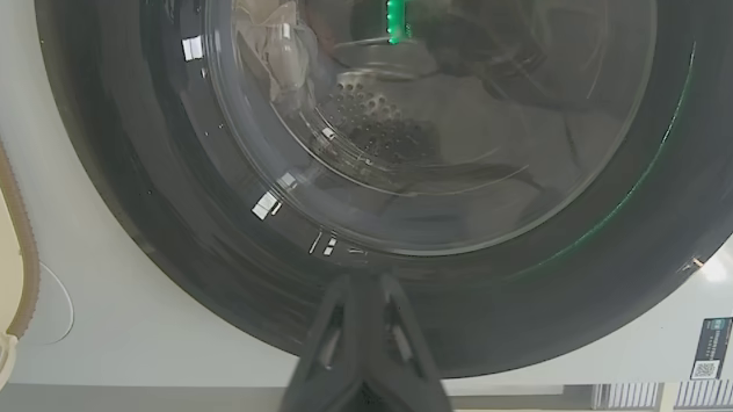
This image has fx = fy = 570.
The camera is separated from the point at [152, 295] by 50.2 cm.
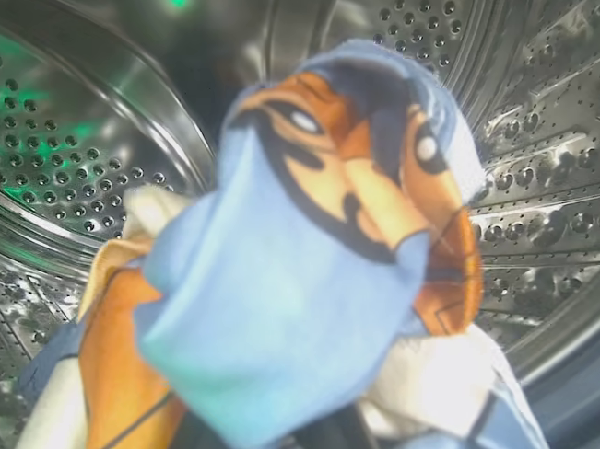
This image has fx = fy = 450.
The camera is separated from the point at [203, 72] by 36.0 cm.
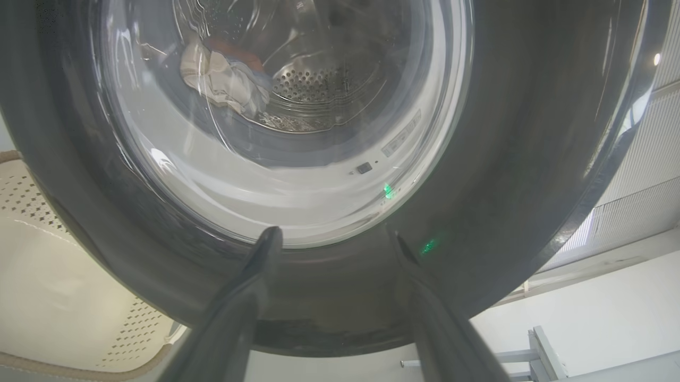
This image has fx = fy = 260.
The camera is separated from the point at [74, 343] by 35.5 cm.
